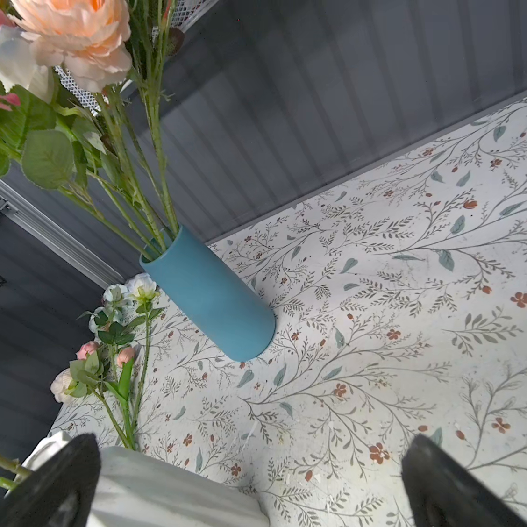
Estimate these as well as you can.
If the white vase located at (163, 515) were knocked straight sideways toward the farther of the photo's left and right edges, which edge would it head for, right or left?
=> Right
Moving the blue vase located at (188, 271) and the white vase located at (163, 515) only sideways so that one eclipses the other as seen from the camera, which does the eclipsing, the white vase located at (163, 515) or the blue vase located at (188, 271)?
=> The white vase
Rotating the image by a full turn, which half holds the white vase located at (163, 515), left or right?
=> Left
Scanning the photo bottom row first and moving up, which gets encountered earlier, the blue vase located at (188, 271) or the white vase located at (163, 515)?
=> The white vase
With depth measured from the camera, does `depth(the blue vase located at (188, 271)) > depth(the white vase located at (163, 515))` hold?
=> Yes
